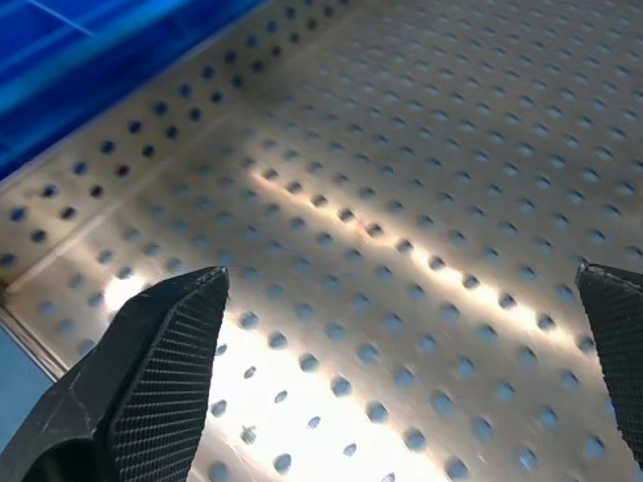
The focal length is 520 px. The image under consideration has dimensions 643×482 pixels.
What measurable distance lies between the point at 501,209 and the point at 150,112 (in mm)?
172

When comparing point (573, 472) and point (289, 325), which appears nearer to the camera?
point (573, 472)

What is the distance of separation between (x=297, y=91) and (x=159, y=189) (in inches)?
3.78

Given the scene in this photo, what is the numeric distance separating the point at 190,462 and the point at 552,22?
0.32 metres

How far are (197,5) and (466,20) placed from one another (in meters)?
0.16

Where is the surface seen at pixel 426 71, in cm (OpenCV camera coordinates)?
(6.1, -9.8, 29.4)

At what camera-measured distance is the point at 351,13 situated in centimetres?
33.5

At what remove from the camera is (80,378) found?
6.6cm

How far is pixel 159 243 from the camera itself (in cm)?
24.2

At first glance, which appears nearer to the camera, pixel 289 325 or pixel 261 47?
pixel 289 325

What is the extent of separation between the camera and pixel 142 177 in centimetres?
26.6

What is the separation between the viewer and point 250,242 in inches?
9.31

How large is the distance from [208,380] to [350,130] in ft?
0.66

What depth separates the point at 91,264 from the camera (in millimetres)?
239

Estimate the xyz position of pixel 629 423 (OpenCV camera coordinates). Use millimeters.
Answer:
(51, 30, 84)

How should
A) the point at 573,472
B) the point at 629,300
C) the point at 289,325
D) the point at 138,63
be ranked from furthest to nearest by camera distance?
1. the point at 138,63
2. the point at 289,325
3. the point at 573,472
4. the point at 629,300

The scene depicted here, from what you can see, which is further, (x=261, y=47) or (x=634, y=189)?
(x=261, y=47)

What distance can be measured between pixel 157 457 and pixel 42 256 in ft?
0.66

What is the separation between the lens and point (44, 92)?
231 mm

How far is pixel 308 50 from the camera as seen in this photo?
1.037ft

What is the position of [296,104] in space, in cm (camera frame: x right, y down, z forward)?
(-1.4, -7.6, 28.9)

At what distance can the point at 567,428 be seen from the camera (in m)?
0.17

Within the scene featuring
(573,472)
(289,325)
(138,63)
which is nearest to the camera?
(573,472)
